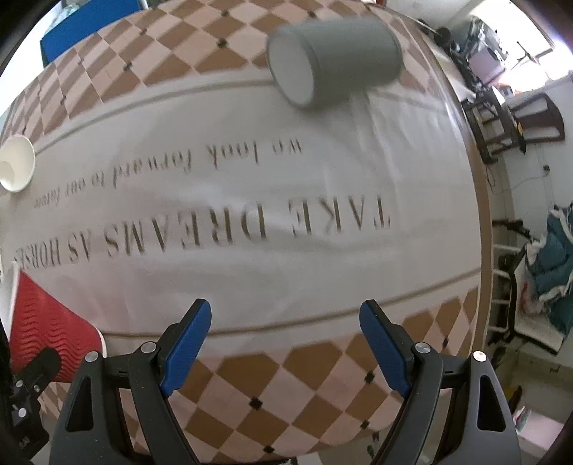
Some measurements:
<question>How far away from the viewer does the white cloth near (250, 186) sit? Spell it out.</question>
<answer>eighteen centimetres</answer>
<question>Depth estimate for the grey cup near (332, 57), please. Spell it out.</question>
<answer>twelve centimetres</answer>
<question>Report the depth value at the point at (324, 364). Spell it out.</question>
<answer>nineteen centimetres</answer>
<question>Distance of the point at (207, 341) from the lens? Spell it out.</question>
<answer>eighteen centimetres</answer>
<question>Estimate the distance that separates the grey cup near (332, 57) and the white cloth near (250, 186). Spell it out.</question>
<answer>thirteen centimetres</answer>
<question>Relative to the camera, is the point at (441, 370) nearer than the point at (240, 224)?</question>
<answer>yes</answer>
<question>From the camera, how far is the point at (309, 363)? Spell it out.</question>
<answer>nineteen centimetres</answer>
